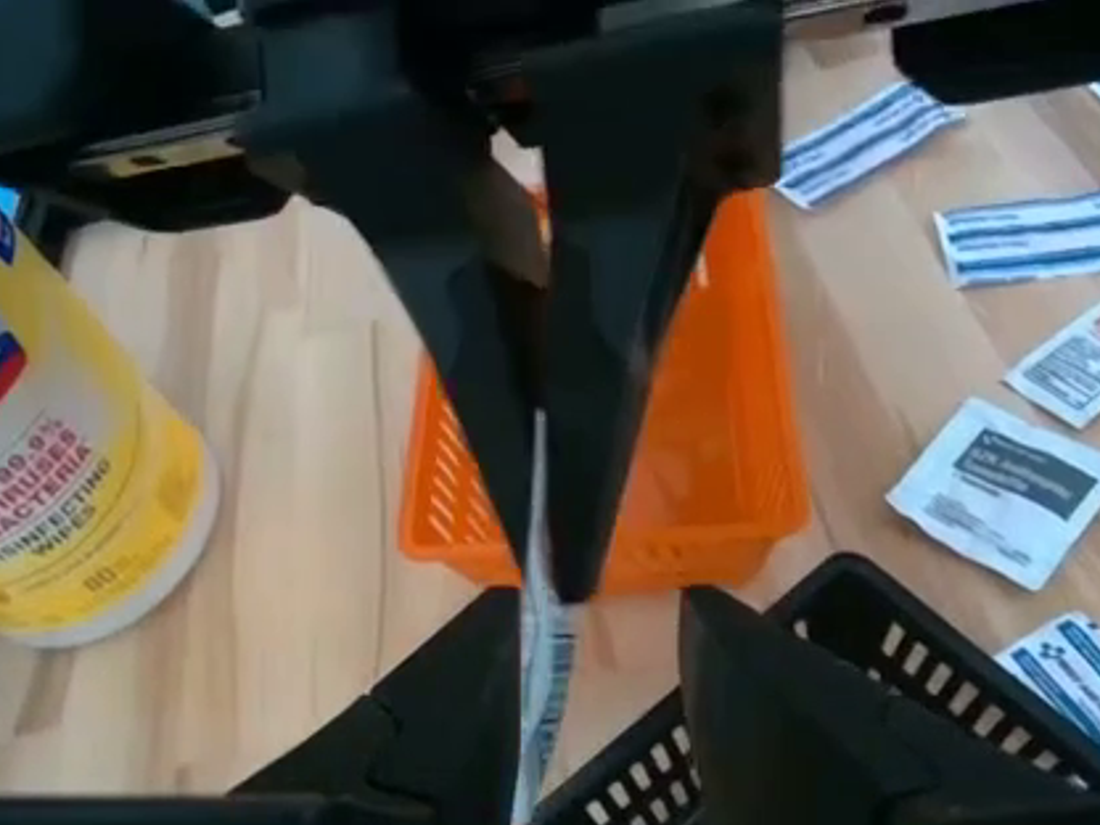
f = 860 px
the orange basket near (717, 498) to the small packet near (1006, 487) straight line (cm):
9.0
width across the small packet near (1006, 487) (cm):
5.2
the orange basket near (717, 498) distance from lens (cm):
29.4
